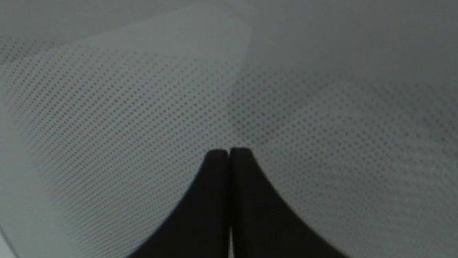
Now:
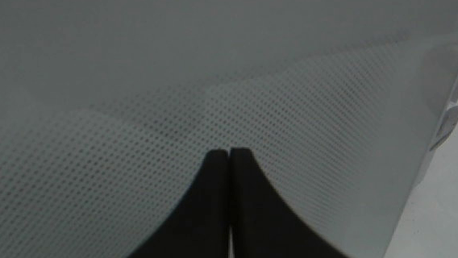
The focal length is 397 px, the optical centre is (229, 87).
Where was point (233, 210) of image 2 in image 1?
on the gripper
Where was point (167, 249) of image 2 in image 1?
on the gripper
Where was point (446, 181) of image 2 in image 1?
out of view
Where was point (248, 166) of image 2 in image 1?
on the gripper
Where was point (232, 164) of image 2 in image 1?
on the gripper
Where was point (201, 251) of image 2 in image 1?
on the gripper
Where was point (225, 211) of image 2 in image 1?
on the gripper
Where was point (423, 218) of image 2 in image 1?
out of view
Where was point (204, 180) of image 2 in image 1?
on the gripper
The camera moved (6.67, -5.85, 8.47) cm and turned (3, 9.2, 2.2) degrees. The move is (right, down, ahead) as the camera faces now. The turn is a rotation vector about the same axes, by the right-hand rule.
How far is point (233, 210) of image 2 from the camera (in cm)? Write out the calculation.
Match in image 1: it moves with the camera, so can't triangulate
Depth ≈ 9.8 cm
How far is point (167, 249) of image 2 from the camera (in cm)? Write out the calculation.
Match in image 1: it moves with the camera, so can't triangulate
Depth ≈ 7.0 cm
